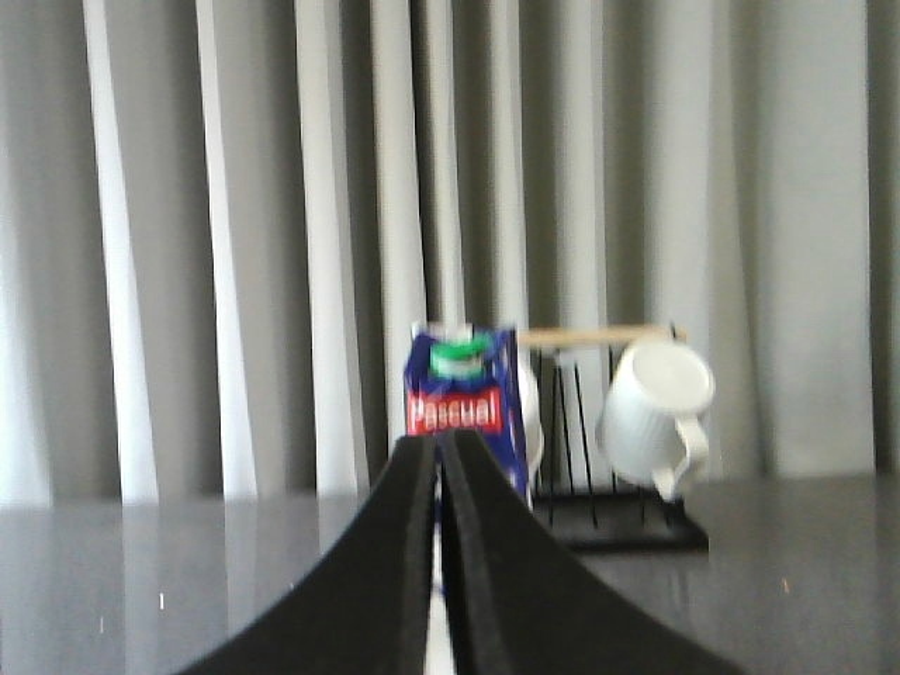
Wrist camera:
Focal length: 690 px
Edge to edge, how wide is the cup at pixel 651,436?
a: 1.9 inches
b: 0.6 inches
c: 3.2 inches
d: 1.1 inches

c

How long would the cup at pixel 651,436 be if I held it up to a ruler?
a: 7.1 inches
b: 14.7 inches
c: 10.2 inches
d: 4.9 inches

d

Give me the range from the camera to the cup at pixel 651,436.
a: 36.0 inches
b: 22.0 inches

b

